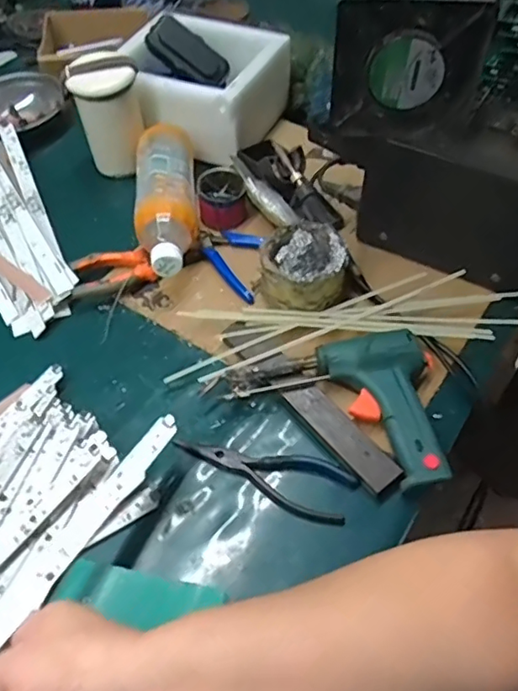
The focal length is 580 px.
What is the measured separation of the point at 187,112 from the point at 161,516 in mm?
453

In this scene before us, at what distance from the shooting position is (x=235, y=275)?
61.5 cm

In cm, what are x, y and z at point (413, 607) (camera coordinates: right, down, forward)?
(7.8, 13.2, 29.4)

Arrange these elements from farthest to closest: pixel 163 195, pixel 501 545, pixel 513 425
1. pixel 513 425
2. pixel 163 195
3. pixel 501 545

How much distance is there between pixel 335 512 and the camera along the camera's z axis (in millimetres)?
468

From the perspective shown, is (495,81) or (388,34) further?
(495,81)

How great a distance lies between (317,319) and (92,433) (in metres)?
0.23

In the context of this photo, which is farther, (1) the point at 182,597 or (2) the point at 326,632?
(1) the point at 182,597

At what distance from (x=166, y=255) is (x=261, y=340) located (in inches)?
4.90

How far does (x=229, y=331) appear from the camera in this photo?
56.7 centimetres

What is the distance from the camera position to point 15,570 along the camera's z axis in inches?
16.95

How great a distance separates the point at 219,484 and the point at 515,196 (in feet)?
1.15

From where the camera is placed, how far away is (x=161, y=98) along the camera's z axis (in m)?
0.67

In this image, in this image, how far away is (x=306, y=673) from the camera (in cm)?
28.5

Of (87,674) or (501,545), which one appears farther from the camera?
(501,545)

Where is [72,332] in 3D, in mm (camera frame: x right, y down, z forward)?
(-188, -13, 588)

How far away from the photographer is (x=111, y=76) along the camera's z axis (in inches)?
25.10

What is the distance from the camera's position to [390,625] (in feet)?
0.95

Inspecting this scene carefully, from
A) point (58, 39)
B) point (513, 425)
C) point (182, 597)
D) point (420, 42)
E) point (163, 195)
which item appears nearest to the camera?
point (182, 597)

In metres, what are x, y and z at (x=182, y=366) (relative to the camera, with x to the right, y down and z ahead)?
(-0.074, 0.020, 0.564)

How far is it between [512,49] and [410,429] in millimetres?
476

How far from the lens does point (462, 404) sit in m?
0.52

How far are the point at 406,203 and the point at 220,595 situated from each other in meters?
0.40
